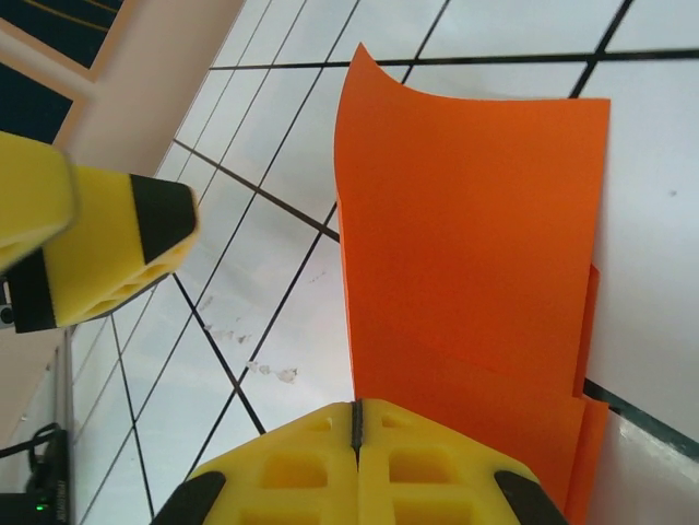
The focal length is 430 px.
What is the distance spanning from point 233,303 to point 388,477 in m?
0.230

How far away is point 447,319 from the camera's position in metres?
0.139

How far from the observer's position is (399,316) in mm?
144

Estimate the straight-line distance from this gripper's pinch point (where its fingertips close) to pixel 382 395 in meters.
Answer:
0.041

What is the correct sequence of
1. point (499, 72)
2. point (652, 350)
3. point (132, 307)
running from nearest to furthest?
point (652, 350), point (499, 72), point (132, 307)

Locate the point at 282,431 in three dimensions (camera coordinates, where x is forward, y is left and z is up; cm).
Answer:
(7.6, 1.2, -2.9)

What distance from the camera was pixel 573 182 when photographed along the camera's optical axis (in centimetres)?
13.5

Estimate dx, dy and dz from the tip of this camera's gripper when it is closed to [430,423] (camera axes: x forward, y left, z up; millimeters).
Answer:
(-15, -13, 6)

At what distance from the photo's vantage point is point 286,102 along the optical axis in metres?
0.329

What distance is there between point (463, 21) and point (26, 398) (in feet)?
2.401

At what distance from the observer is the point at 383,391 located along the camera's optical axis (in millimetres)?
133

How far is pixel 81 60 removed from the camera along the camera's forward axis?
509mm

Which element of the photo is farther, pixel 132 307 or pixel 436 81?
pixel 132 307

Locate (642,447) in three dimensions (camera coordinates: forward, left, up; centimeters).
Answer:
(10.3, -7.1, -4.4)

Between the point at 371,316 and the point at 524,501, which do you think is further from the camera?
the point at 371,316

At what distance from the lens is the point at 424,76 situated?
0.217 meters

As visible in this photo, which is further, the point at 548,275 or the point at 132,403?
the point at 132,403

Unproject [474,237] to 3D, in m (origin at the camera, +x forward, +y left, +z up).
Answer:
(0.147, -0.043, 0.010)

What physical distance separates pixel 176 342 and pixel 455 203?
0.249m

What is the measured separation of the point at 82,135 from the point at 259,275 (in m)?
0.419

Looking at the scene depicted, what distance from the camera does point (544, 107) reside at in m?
0.151

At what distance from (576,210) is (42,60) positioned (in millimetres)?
598

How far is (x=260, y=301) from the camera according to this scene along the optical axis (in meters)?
0.254

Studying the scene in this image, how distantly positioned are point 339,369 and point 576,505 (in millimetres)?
102

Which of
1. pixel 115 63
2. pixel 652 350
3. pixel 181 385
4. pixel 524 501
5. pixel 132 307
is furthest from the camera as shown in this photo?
pixel 115 63

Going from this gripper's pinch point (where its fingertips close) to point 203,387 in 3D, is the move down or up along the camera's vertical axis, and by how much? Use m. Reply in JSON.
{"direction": "down", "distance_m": 0.041}

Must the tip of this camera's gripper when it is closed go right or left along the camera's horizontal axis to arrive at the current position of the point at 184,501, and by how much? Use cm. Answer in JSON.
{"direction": "left", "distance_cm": 2.4}
